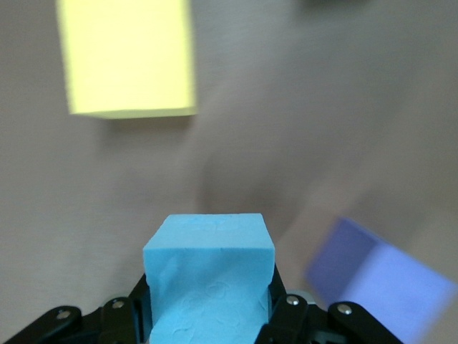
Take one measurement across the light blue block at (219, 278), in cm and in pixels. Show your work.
Actual size ≈ 5.5 cm
Endpoints: (147, 278), (271, 278)
Apparent size = 271 − 147 = 124 px
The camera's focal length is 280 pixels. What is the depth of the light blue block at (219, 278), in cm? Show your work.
Depth = focal length × actual size ÷ apparent size = 280 × 5.5 ÷ 124 = 12.4 cm
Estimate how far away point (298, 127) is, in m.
0.216
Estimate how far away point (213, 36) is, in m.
0.202
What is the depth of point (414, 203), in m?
0.233
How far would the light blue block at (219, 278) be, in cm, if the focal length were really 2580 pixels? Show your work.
Depth = focal length × actual size ÷ apparent size = 2580 × 5.5 ÷ 124 = 114.4 cm
